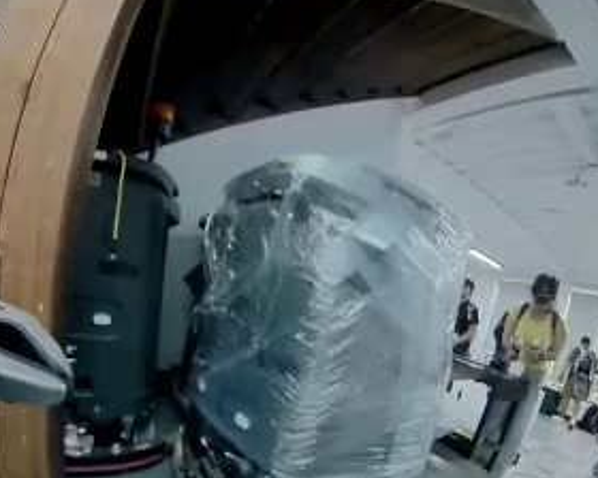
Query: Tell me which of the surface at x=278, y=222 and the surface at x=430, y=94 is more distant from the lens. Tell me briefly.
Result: The surface at x=430, y=94, it's more distant.
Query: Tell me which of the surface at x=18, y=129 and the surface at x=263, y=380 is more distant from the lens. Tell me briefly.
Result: The surface at x=263, y=380, it's more distant.
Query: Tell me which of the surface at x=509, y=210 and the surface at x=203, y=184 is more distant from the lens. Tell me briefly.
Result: The surface at x=509, y=210, it's more distant.
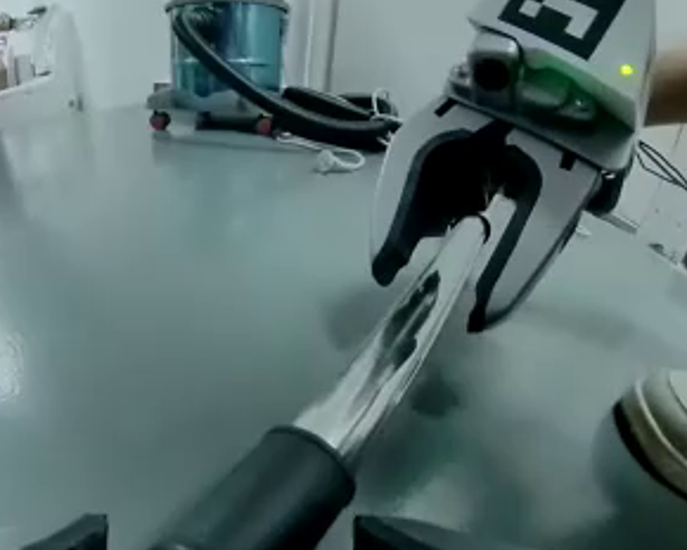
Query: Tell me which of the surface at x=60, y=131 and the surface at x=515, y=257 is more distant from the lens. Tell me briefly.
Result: The surface at x=60, y=131, it's more distant.
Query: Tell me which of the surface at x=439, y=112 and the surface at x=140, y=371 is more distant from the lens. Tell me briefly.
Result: The surface at x=439, y=112, it's more distant.
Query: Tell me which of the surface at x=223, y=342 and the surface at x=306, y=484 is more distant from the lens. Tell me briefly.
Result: The surface at x=223, y=342, it's more distant.
